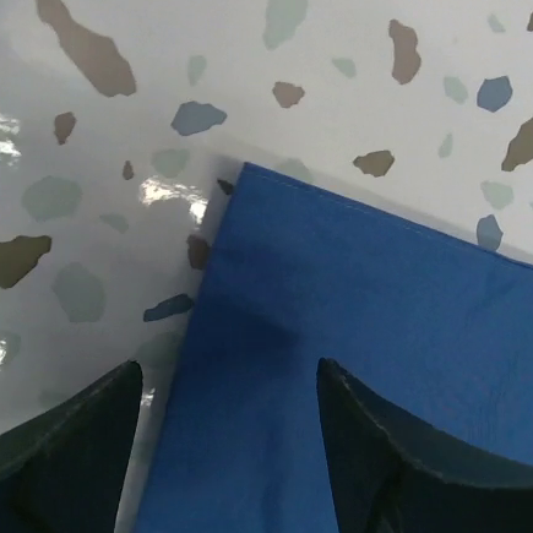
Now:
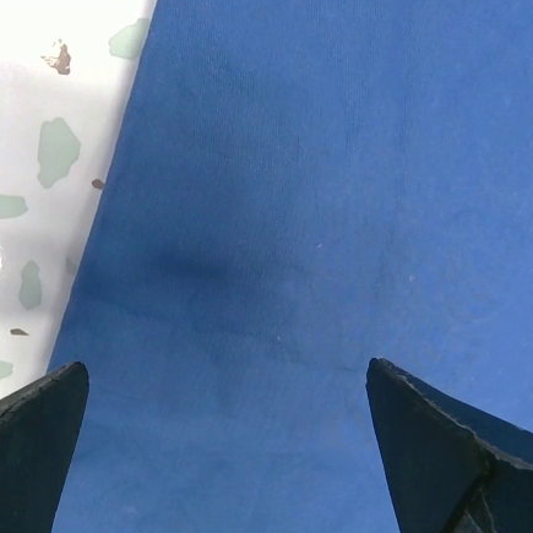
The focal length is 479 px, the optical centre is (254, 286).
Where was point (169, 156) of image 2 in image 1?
out of view
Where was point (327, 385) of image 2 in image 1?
out of view
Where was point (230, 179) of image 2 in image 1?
out of view
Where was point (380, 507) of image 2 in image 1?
out of view
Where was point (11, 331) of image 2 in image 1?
out of view
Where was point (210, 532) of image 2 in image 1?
out of view
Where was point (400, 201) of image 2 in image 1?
out of view
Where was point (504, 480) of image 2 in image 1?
on the gripper
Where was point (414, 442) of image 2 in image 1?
on the gripper
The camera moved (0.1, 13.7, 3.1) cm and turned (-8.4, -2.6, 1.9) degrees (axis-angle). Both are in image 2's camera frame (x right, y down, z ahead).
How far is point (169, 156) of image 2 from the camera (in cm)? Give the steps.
Match in image 1: out of view, so can't triangulate
Depth ≈ 15.8 cm
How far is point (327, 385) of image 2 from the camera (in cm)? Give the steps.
Match in image 1: out of view, so can't triangulate
Depth ≈ 21.3 cm
